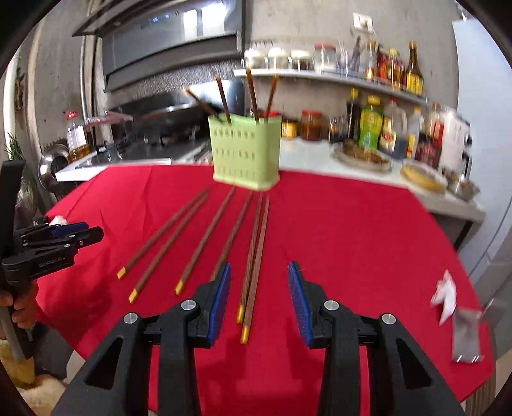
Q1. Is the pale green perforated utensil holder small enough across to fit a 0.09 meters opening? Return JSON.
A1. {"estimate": false}

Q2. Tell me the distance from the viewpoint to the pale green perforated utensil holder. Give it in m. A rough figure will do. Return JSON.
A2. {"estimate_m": 0.36}

